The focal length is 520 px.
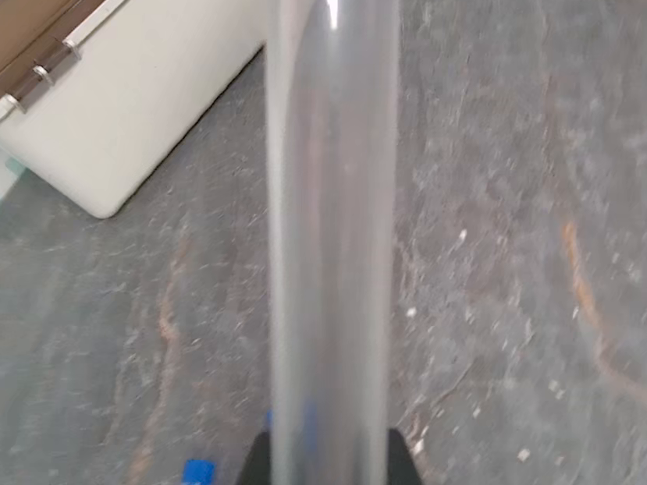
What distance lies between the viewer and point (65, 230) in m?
0.475

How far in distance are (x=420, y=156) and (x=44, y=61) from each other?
10.44 inches

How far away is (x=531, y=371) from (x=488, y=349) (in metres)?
0.022

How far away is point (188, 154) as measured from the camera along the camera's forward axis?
1.504ft

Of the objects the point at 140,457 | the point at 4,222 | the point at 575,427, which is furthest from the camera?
the point at 4,222

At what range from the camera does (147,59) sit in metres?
0.406

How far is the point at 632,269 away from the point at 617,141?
0.260ft

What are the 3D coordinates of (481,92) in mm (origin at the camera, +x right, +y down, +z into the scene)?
(112, -101, 360)

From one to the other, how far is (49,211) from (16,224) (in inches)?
1.59

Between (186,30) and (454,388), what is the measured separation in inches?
12.99

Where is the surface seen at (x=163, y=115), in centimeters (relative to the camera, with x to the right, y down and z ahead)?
(-13.7, -10.3, 43.8)

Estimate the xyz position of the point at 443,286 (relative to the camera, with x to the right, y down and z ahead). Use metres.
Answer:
(0.067, 0.021, 0.300)

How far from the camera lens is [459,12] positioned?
1.359 feet

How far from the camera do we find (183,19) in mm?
414

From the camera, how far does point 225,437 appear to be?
309mm

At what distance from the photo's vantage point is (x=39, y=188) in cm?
53.4

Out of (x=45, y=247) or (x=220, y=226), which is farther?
(x=45, y=247)

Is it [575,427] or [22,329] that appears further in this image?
[22,329]

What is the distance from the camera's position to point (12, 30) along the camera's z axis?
1.123ft

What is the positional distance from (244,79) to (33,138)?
192mm

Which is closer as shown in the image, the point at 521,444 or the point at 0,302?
the point at 521,444

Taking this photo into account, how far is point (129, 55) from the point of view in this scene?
0.393m

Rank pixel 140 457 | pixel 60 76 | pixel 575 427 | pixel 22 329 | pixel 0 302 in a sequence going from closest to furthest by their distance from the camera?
pixel 575 427 → pixel 140 457 → pixel 60 76 → pixel 22 329 → pixel 0 302
